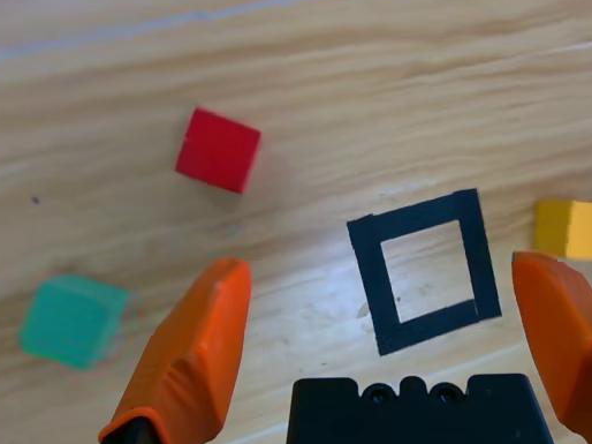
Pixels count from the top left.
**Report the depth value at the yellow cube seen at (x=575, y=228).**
31.7 centimetres

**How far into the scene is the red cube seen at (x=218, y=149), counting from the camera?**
26.2 centimetres

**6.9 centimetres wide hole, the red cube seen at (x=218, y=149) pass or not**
yes

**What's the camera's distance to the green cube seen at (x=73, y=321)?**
25.6 centimetres

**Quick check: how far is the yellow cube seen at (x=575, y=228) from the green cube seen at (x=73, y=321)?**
32.6 centimetres

